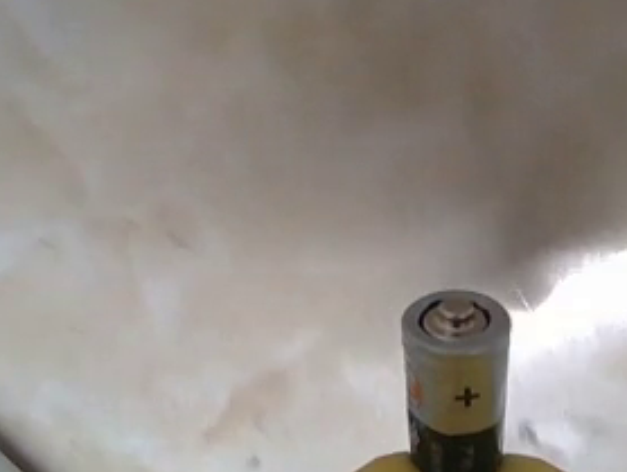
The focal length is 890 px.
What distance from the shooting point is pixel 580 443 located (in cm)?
12.3

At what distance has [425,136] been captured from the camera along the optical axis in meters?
0.11

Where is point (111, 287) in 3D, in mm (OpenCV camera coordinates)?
(-29, 7, 135)

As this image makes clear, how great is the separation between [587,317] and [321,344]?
0.124 feet

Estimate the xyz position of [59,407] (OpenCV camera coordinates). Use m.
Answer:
(-0.040, 0.027, 0.152)

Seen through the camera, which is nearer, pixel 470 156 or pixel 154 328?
pixel 470 156

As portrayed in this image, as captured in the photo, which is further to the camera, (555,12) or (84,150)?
(84,150)

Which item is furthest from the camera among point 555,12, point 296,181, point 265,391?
point 265,391

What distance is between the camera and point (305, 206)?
11.7 centimetres

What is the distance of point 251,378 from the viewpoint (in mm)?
136

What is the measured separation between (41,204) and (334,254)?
42 mm

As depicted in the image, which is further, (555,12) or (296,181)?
(296,181)

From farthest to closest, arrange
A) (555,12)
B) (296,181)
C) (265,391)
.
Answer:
(265,391), (296,181), (555,12)

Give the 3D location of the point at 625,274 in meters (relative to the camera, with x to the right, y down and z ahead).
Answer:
(0.039, 0.005, 0.107)

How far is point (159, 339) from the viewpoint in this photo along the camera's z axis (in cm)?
13.7

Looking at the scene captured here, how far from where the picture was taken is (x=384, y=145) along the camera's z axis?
108mm

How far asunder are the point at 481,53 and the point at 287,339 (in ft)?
0.17

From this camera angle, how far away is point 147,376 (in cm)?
14.2

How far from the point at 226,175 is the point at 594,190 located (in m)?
0.05

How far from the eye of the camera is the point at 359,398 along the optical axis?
0.431 ft

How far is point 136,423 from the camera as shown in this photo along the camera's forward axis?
0.15m

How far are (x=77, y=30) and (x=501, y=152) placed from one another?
0.179 ft
